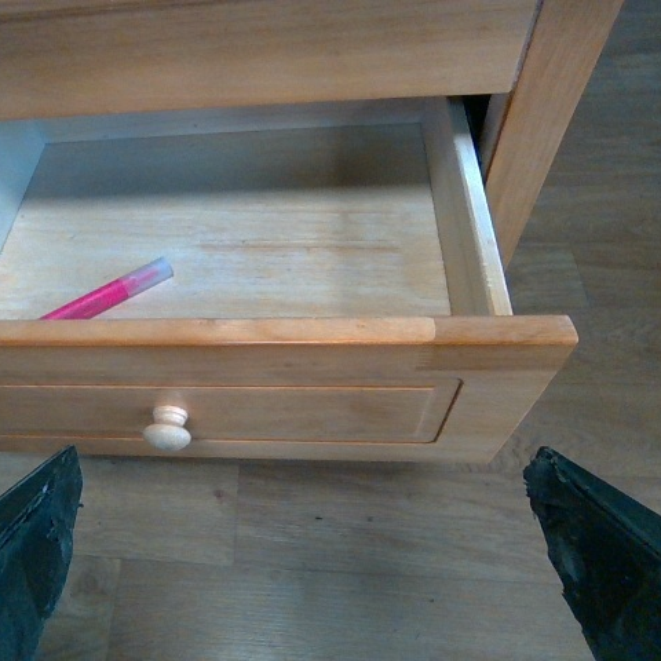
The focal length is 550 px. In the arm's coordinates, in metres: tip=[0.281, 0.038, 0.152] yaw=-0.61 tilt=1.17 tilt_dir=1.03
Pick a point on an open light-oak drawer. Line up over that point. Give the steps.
Open light-oak drawer: at (223, 332)
Spot straight below the gripper: below the picture
Gap right in the picture ~ -0.033 m
Gap up in the picture ~ 0.100 m
Picture right, in the arm's axes = (cos(yaw), sin(yaw)) = (cos(-0.61), sin(-0.61)) = (0.820, -0.573)
Picture up, in the arm's axes = (-sin(yaw), cos(yaw)) = (0.573, 0.820)
Move = gap right * picture right + gap up * picture up = -0.033 * (0.820, -0.573) + 0.100 * (0.573, 0.820) = (0.030, 0.101) m
Goal = tip + move = (0.281, 0.038) + (0.030, 0.101) = (0.311, 0.139) m
Length of the move = sqrt(0.030**2 + 0.101**2) = 0.105 m
Lined up before moving (within 0.02 m)? 0.105 >= 0.02, so no
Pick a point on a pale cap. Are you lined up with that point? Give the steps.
Pale cap: at (150, 276)
Spot straight below the gripper: below the picture
Gap right in the picture ~ -0.109 m
Gap up in the picture ~ 0.230 m
Picture right, in the arm's axes = (cos(yaw), sin(yaw)) = (cos(-0.61), sin(-0.61)) = (0.820, -0.573)
Picture up, in the arm's axes = (-sin(yaw), cos(yaw)) = (0.573, 0.820)
Move = gap right * picture right + gap up * picture up = -0.109 * (0.820, -0.573) + 0.230 * (0.573, 0.820) = (0.042, 0.251) m
Goal = tip + move = (0.281, 0.038) + (0.042, 0.251) = (0.323, 0.289) m
Length of the move = sqrt(0.042**2 + 0.251**2) = 0.254 m
Lined up (within 0.02 m)? 0.254 >= 0.02, so no
